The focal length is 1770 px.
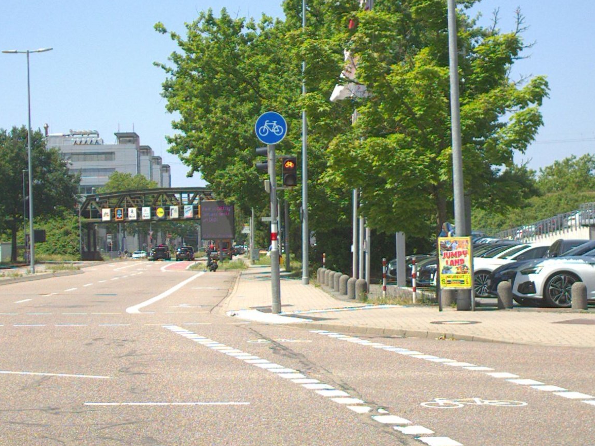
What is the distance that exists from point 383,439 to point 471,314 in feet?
54.3

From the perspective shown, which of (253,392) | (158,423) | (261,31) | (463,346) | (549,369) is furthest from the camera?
(261,31)

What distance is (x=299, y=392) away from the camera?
52.7 feet

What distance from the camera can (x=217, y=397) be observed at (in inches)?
613

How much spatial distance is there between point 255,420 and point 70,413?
1.57m

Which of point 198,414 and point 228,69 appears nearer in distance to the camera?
point 198,414

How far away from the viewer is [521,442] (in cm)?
1233

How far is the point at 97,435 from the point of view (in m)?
12.8

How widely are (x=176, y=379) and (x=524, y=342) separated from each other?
7.56m

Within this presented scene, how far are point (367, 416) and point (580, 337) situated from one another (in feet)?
35.7

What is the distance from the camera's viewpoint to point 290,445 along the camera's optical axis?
12193 millimetres

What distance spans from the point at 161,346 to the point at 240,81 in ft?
140

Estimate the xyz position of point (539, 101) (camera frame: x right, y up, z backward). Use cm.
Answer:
(446, 223, -3266)

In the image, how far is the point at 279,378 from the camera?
17542 millimetres

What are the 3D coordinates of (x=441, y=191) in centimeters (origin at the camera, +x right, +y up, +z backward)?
(286, 63, -3507)

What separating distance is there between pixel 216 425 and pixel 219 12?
52.7 m

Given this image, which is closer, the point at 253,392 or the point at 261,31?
the point at 253,392

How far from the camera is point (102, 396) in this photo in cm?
1574

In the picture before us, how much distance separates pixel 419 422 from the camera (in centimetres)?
1350

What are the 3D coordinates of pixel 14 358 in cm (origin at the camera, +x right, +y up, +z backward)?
(-338, -161, -2097)

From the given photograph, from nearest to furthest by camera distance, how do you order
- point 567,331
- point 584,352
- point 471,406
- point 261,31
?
1. point 471,406
2. point 584,352
3. point 567,331
4. point 261,31

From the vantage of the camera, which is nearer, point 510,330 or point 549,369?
point 549,369

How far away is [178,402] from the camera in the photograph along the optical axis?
597 inches
